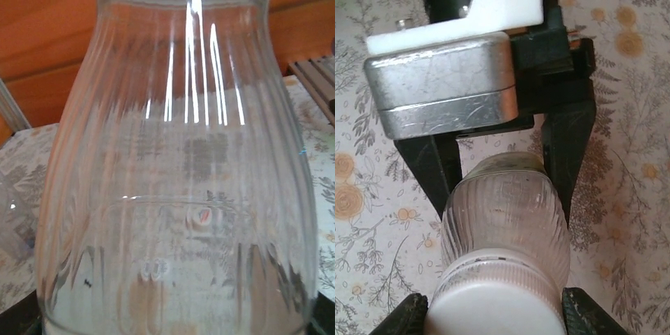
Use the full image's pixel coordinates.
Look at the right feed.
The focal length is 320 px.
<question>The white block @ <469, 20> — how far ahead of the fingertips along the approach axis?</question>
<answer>Estimated 2.9 cm.</answer>
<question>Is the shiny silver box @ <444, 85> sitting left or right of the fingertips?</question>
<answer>Left, that's it.</answer>
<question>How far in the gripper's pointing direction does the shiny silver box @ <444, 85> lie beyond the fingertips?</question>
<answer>2.0 cm in the pointing direction.</answer>
